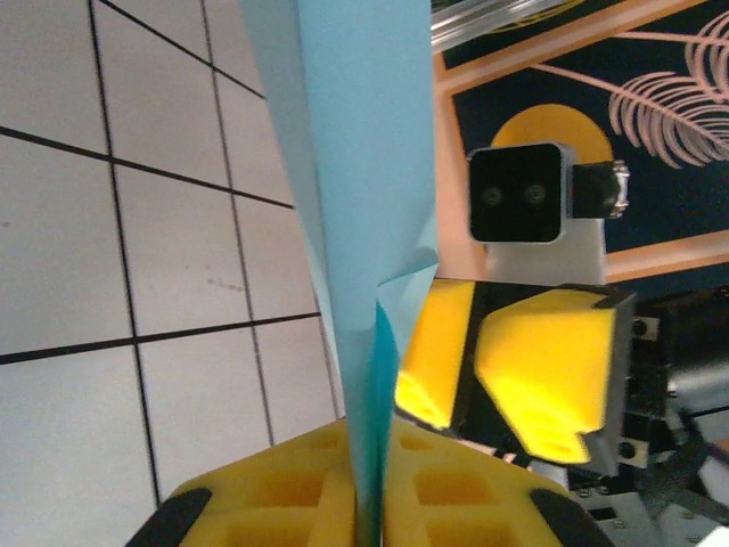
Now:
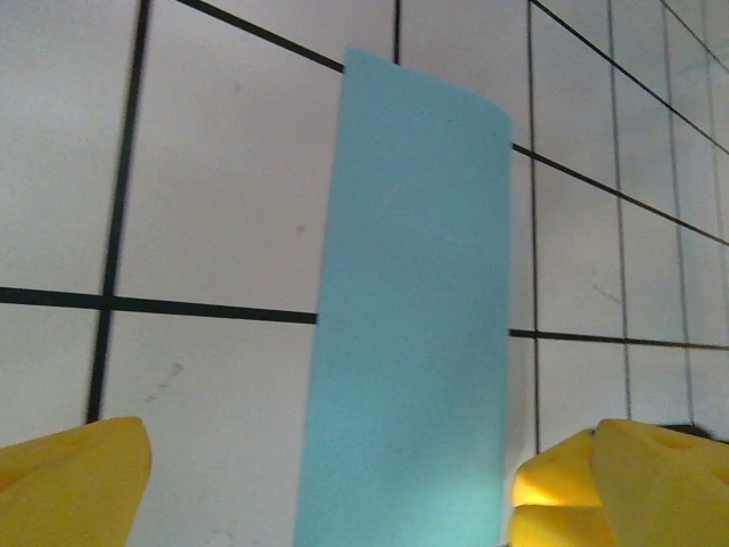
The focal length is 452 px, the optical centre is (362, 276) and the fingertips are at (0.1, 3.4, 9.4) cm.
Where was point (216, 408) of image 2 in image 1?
out of view
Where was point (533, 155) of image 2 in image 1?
[111, 159]
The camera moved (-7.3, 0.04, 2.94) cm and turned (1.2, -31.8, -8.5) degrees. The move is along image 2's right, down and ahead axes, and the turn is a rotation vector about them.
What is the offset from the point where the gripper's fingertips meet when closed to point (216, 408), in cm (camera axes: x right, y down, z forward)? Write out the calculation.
Match in image 1: out of view, so can't triangulate
Depth ≈ 13.8 cm
Right of the camera = (x − centre x) × depth / focal length = (216 − 362) × 13.8 / 452 = -4.5 cm
Down from the camera = (y − centre y) × depth / focal length = (408 − 276) × 13.8 / 452 = 4.0 cm
Offset = (right, down, depth) − fingertips = (-4.5, 4.0, 13.8) − (0.1, 3.4, 9.4) = (-4.6, 0.6, 4.4) cm
Is that point where the fingertips would close? no
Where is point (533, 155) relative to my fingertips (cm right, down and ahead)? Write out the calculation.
Match in image 1: (111, 159)
Lens distortion: small
Without the rotation = (111, 159) rotated by (-1.2, 31.8, 8.5) degrees = (400, 168)
Disparity in x = 400 − 533 = -133 px
Pixels from centre = 400 − 362 = 38 px
Depth = (focal length × move right − pixels from centre × move ahead) / disparity = (452 × (-7.3) − 38 × 2.94) / (-133) = (-3299.6 − 111.72) / (-133) = -3411.32 / (-133) = 25.6 cm
Right of the camera = (x − centre x) × depth / focal length = (533 − 362) × 25.6 / 452 = 9.7 cm
Down from the camera = (y − centre y) × depth / focal length = (155 − 276) × 25.6 / 452 = -6.9 cm
Offset = (right, down, depth) − fingertips = (9.7, -6.9, 25.6) − (0.1, 3.4, 9.4) = (9.6, -10.3, 16.2) cm
Is that point where the fingertips would close? no
